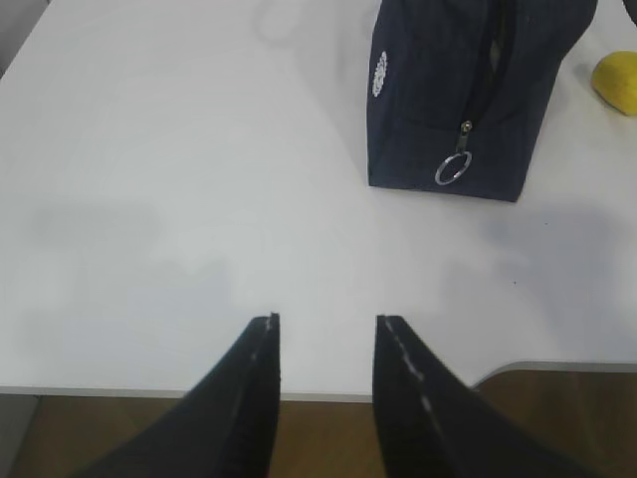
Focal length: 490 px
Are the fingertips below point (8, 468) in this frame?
no
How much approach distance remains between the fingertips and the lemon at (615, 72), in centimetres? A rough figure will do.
30 cm
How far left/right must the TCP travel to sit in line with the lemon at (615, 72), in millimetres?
right: 224 mm
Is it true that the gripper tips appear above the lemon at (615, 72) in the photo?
no
